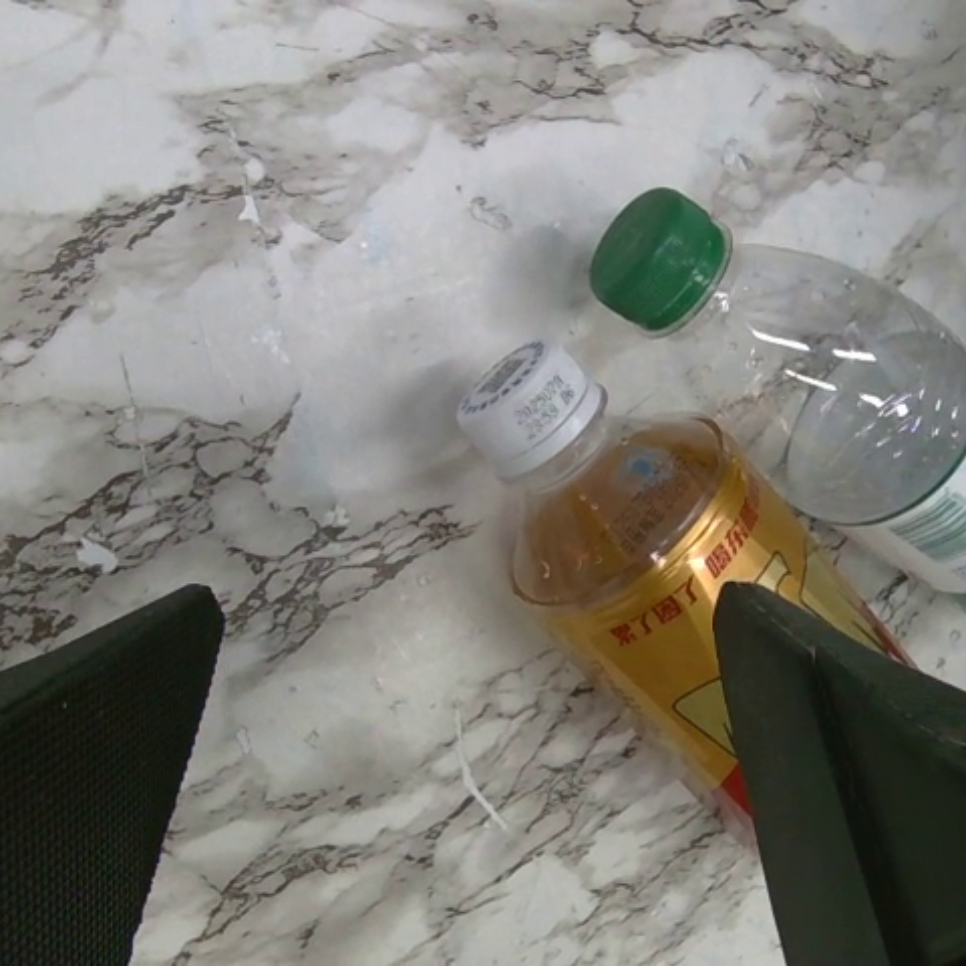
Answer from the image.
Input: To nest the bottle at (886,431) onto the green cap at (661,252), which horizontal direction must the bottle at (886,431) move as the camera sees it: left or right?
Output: left
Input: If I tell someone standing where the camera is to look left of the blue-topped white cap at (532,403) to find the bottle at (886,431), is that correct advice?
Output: no
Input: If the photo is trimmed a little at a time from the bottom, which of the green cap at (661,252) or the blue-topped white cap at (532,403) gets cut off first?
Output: the blue-topped white cap
